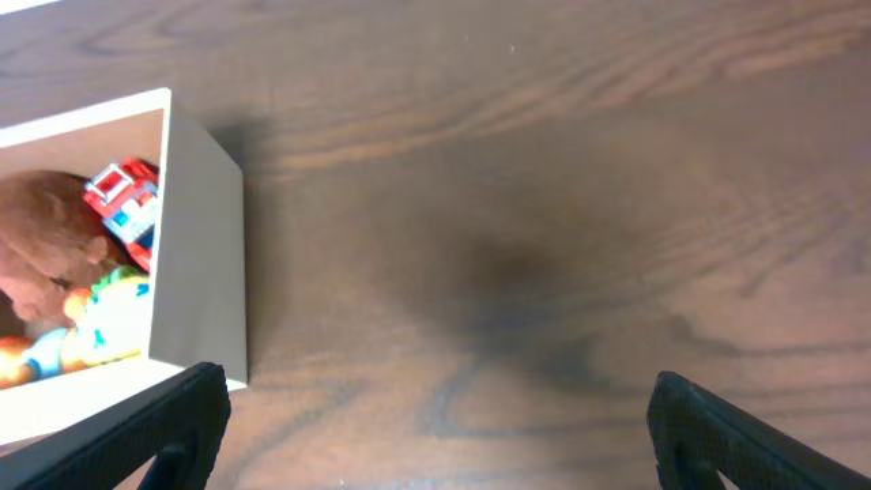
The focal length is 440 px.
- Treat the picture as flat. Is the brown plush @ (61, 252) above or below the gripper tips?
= Above.
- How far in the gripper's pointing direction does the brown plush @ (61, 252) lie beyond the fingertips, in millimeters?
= 189
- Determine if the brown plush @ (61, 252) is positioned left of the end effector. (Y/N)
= Y.
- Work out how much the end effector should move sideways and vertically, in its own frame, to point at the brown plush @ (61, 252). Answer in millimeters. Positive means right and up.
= [-248, -56]
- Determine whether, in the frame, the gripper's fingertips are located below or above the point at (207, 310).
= Below.
